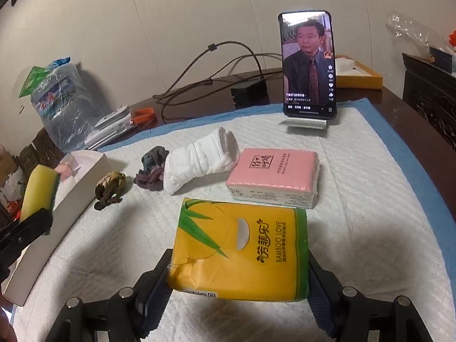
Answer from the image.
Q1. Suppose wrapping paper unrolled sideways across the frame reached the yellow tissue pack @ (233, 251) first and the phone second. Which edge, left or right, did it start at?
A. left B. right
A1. A

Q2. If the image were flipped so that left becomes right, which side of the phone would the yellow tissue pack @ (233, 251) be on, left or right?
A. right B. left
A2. A

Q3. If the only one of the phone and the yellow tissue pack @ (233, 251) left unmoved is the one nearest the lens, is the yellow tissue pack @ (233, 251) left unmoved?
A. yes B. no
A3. A

